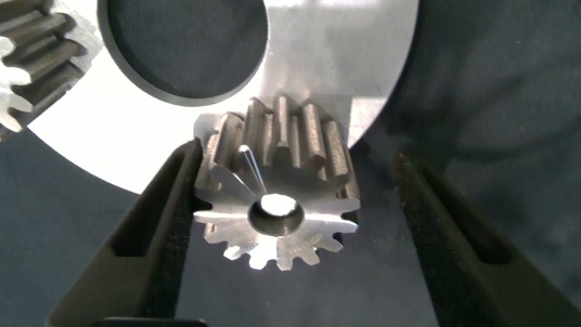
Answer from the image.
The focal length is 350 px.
What's the depth to the spot at (283,80) in m? Number only. -> 0.115
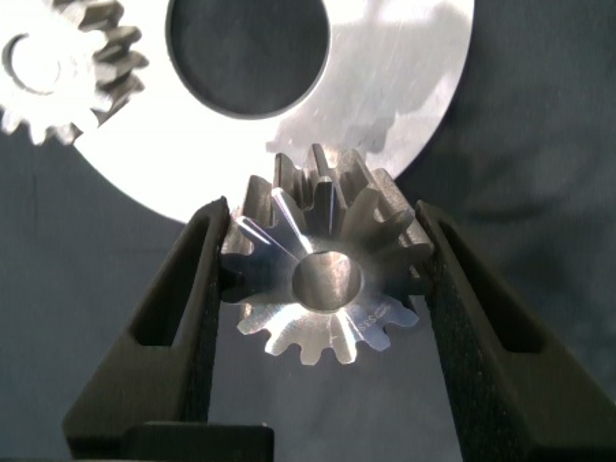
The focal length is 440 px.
What's the depth to the spot at (224,207) in m? Number only. -> 0.115
